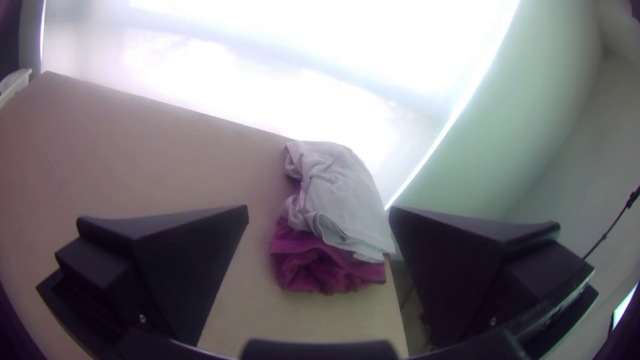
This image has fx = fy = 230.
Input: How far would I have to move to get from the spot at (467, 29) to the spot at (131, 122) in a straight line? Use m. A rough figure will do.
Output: 0.92 m.
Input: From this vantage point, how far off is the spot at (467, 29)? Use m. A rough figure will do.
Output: 0.51 m.
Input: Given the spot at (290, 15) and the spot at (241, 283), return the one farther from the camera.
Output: The spot at (290, 15).
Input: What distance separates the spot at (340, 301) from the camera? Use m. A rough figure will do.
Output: 0.28 m.
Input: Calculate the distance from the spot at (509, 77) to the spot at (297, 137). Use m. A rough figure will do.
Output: 0.79 m.
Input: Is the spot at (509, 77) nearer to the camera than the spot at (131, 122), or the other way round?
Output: The spot at (131, 122).
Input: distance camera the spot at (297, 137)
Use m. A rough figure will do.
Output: 0.70 m.
